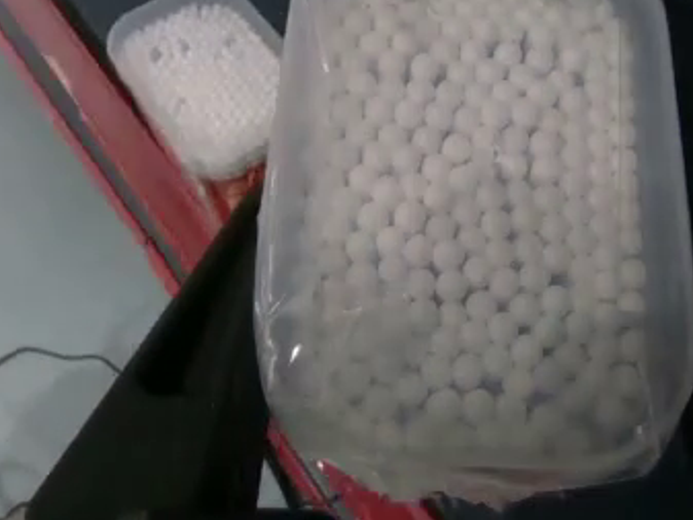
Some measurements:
**Question:** What's the as-the-crow-flies distance from the small tub at pixel 198,72 to the spot at pixel 66,407?
**Answer:** My estimate is 114.4 cm.

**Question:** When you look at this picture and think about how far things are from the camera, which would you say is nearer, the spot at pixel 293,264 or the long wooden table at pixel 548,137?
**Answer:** I can't spot any long wooden table.

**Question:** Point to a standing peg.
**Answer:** I don't see the standing peg anywhere in the frame.

